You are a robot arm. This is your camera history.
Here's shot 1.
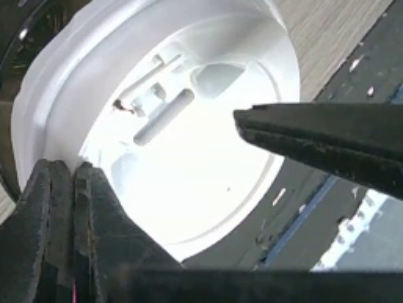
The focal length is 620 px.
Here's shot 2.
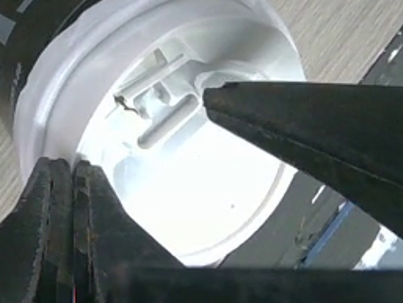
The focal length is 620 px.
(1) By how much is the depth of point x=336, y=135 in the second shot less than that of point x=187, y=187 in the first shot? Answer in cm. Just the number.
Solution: 3.9
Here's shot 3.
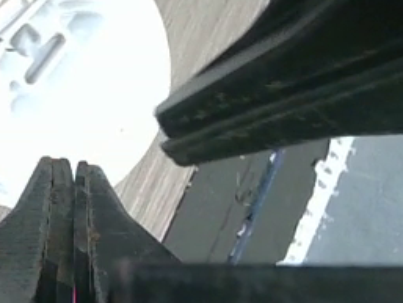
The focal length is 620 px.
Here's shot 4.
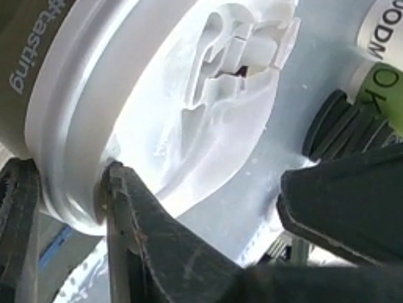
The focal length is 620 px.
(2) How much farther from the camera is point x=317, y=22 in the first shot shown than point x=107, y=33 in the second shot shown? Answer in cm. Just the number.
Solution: 21.4
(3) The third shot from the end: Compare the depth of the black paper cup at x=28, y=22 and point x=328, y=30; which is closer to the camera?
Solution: black paper cup at x=28, y=22
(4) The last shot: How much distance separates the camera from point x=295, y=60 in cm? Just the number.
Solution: 57.0
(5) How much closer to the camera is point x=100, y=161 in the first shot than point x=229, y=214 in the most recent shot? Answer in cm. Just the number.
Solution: 48.2
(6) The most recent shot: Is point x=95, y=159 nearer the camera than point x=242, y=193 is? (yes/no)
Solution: yes
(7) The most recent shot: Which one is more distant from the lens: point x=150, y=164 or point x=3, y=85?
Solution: point x=150, y=164
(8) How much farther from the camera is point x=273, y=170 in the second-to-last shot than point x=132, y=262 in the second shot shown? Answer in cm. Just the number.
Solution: 33.2
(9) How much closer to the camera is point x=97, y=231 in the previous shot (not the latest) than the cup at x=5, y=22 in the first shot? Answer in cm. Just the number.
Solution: 7.4
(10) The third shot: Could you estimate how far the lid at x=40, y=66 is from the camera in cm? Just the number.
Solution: 18.1
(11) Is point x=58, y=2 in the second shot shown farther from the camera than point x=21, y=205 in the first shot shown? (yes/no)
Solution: yes
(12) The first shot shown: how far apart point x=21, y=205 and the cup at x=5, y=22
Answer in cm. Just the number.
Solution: 8.1
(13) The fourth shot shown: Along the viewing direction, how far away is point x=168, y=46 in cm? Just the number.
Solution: 12.5
